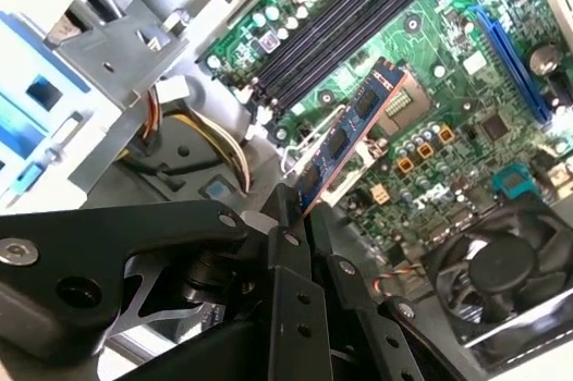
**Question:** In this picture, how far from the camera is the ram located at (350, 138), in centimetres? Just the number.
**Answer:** 13.7

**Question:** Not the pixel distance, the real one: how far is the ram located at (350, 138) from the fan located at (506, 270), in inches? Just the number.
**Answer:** 7.7

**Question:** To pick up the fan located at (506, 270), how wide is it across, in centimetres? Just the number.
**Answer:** 9.1

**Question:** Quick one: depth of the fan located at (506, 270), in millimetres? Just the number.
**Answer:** 276

